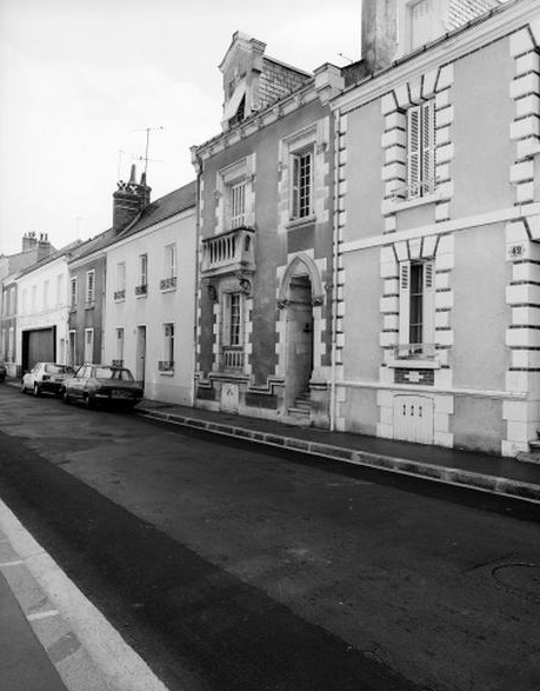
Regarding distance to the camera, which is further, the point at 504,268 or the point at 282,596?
the point at 504,268

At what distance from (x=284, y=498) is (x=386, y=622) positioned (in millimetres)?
3513

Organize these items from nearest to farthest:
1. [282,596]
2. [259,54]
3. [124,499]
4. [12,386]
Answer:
[282,596] < [124,499] < [259,54] < [12,386]

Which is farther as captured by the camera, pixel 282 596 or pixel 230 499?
pixel 230 499

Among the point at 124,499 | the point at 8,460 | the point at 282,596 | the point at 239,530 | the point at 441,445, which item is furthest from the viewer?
the point at 441,445

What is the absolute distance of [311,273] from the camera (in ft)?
49.1

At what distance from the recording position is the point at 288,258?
15823 mm

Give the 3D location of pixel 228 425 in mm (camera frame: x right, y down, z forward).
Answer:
(-1041, 2021, 14756)

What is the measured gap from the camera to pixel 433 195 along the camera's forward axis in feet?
38.4

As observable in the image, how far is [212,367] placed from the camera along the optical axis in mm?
19171

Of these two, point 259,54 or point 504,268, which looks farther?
point 259,54

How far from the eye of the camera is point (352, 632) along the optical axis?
3729 mm

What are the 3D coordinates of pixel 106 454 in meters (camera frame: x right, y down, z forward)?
(-2.89, 1.93, 10.31)

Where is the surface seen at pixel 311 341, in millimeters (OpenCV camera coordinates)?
(1144, -99, 16235)

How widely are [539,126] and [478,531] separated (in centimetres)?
753

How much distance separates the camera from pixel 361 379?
13359 mm

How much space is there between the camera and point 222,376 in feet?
60.1

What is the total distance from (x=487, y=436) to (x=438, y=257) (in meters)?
3.61

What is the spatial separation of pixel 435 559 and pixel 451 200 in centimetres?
812

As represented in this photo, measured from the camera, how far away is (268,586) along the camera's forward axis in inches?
176

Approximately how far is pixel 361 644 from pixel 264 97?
17868 millimetres

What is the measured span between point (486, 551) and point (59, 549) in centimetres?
393

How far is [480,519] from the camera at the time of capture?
6.53m
